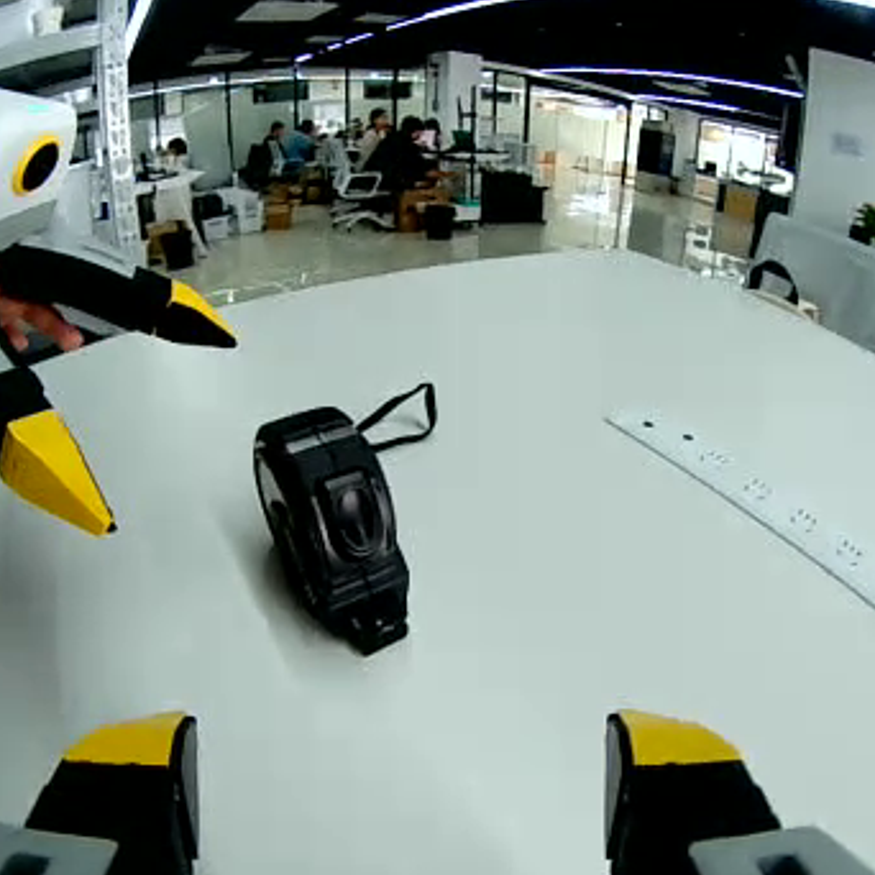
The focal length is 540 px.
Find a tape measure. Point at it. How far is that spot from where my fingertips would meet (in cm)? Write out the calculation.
Where the fingertips would meet: at (421, 711), depth ~ 12.5 cm
Tape measure: at (338, 520), depth ~ 21.7 cm
Ahead = object depth - fingertip depth = 21.7 - 12.5 = 9.2 cm
Right of the fingertips ~ -3.1 cm
Down from the fingertips ~ -3.9 cm
Distance = sqrt(ahead**2 + right**2 + down**2) = sqrt(9.2**2 + (-3.1)**2 + (-3.9)**2) = 10.5 cm
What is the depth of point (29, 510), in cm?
31.2
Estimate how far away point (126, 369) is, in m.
0.494
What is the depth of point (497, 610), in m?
0.255
